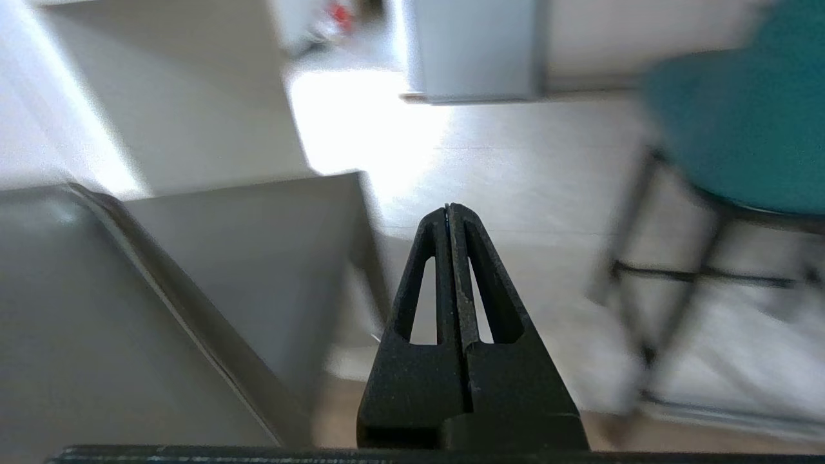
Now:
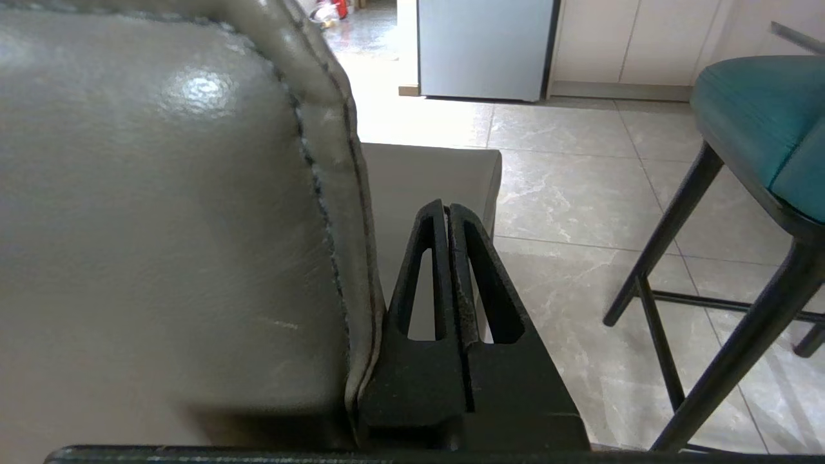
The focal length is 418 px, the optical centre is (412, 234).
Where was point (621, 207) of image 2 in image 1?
[614, 194]
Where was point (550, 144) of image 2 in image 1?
[546, 140]
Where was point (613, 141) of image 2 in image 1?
[608, 130]
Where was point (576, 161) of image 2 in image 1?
[571, 154]
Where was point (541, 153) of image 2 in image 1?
[538, 149]
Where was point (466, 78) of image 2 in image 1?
[464, 81]
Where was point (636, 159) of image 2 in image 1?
[630, 145]
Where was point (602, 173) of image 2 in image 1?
[596, 162]
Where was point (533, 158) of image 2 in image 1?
[530, 156]
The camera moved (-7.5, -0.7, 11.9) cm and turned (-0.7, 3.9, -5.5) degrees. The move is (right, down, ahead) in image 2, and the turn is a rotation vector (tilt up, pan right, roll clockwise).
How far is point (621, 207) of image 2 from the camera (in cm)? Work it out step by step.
In image 1: (614, 194)
Lens distortion: small
Corrected for the turn = (614, 194) rotated by (0.7, -3.9, 5.5) degrees = (583, 208)
Disparity in x = 583 - 621 = -38 px
Pixels from centre = 583 - 412 = 171 px
Depth = (focal length · move right - pixels from centre · move ahead) / disparity = (418 · (-7.5) - 171 · 11.9) / (-38) = (-3135 - 2034.9) / (-38) = -5169.9 / (-38) = 136.0 cm
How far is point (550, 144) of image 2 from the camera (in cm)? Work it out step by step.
In image 1: (546, 140)
Lens distortion: small
Corrected for the turn = (546, 140) rotated by (0.7, -3.9, 5.5) degrees = (524, 148)
Disparity in x = 524 - 550 = -26 px
Pixels from centre = 524 - 412 = 112 px
Depth = (focal length · move right - pixels from centre · move ahead) / disparity = (418 · (-7.5) - 112 · 11.9) / (-26) = (-3135 - 1332.8) / (-26) = -4467.8 / (-26) = 171.8 cm
